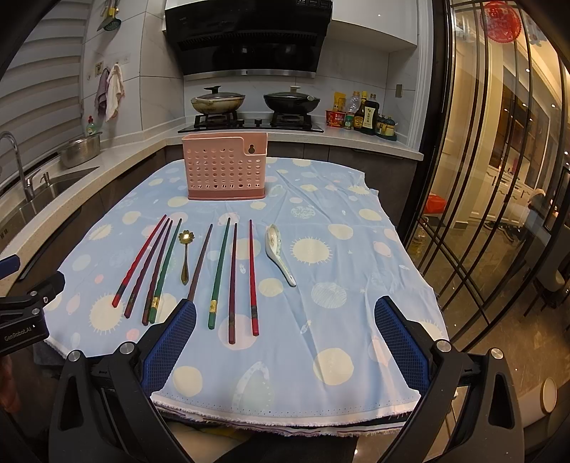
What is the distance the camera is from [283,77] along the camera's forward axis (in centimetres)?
119.4

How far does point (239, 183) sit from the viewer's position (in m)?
0.474

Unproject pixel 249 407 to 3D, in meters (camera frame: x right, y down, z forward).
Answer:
(-0.036, 0.162, 0.167)

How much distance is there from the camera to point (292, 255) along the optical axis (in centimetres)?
35.4

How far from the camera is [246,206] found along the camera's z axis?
0.467 metres

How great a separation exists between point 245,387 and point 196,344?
0.075 meters

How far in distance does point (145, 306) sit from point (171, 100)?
139.3 cm

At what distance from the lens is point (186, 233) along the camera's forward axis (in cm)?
36.2

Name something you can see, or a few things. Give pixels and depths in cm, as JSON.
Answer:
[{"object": "pink perforated utensil holder", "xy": [225, 167], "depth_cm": 44.6}, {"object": "blue dotted cloth", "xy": [342, 278], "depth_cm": 31.9}, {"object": "small gold spoon", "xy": [184, 256], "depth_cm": 32.9}, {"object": "white ceramic spoon", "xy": [276, 248], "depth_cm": 35.7}]

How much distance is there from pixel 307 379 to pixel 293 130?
104.8cm

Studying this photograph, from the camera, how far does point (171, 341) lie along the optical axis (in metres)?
0.080

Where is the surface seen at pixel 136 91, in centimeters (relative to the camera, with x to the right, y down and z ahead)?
(-73.8, -72.8, 71.0)

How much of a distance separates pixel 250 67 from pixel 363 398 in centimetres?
159.9

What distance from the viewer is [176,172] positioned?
624mm

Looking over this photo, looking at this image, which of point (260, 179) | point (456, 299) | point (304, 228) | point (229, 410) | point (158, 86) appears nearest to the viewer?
point (229, 410)

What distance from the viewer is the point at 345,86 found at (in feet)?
4.038

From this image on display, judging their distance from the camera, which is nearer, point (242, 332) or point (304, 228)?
point (242, 332)

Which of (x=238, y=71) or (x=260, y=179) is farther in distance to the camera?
(x=238, y=71)
